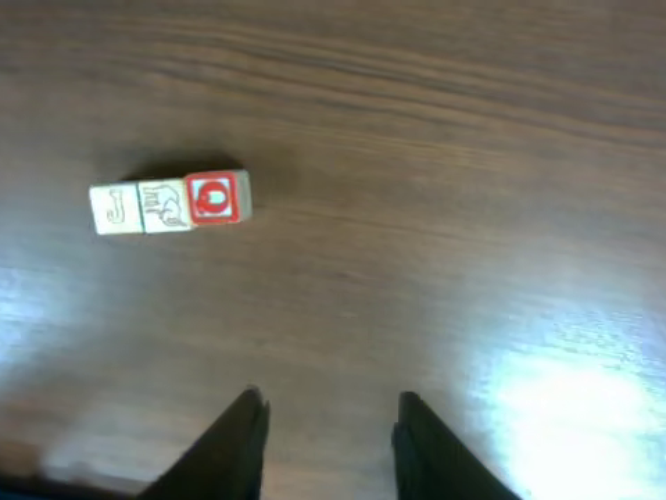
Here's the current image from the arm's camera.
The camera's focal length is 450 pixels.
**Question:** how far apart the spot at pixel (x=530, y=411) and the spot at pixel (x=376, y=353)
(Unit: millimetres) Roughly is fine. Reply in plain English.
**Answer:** Looks like 115 mm.

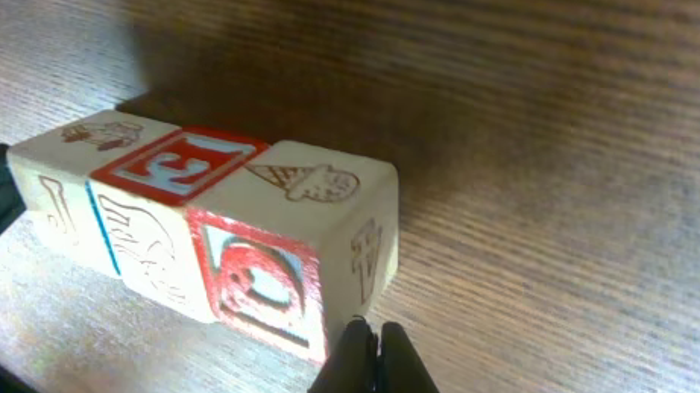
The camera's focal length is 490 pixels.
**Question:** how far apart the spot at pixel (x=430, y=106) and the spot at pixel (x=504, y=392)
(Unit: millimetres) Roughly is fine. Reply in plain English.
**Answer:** Looks like 72 mm.

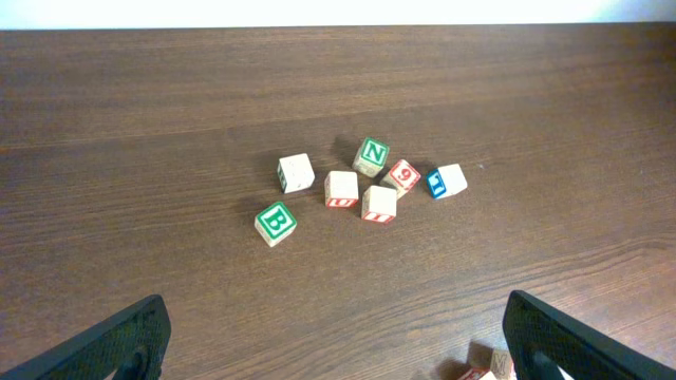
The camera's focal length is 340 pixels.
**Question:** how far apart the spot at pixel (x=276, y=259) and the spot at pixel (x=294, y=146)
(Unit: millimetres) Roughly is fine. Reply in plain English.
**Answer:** Looks like 134 mm.

